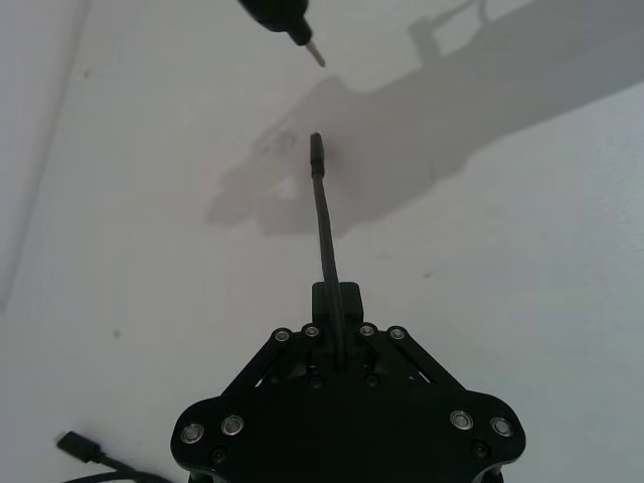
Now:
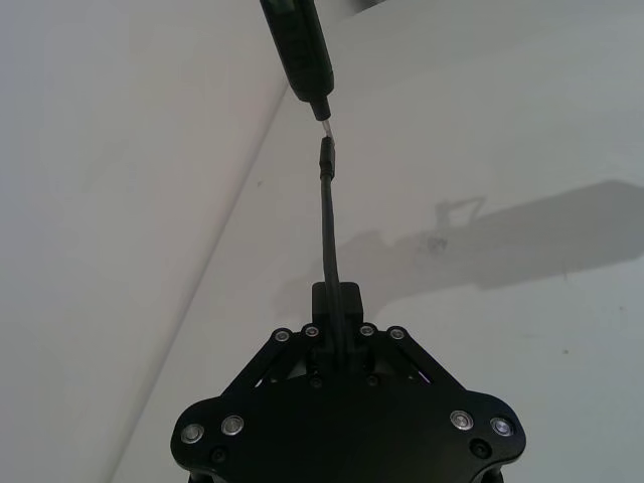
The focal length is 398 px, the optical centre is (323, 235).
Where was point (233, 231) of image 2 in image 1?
[54, 144]
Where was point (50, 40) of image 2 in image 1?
out of view
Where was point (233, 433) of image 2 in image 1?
on the gripper
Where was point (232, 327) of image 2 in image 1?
[59, 271]
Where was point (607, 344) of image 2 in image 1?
[472, 257]
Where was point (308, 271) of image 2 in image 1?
[137, 189]
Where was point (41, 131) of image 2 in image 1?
out of view
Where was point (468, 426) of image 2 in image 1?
on the gripper
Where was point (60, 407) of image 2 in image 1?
out of view
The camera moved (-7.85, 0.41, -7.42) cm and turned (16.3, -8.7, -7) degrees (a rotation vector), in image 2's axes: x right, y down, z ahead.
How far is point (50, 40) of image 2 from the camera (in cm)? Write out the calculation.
Same point in image 1: out of view, so can't triangulate
Depth by eye ≈ 38.8 cm
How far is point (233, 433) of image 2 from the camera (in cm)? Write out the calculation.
Same point in image 1: it moves with the camera, so can't triangulate
Depth by eye ≈ 10.3 cm
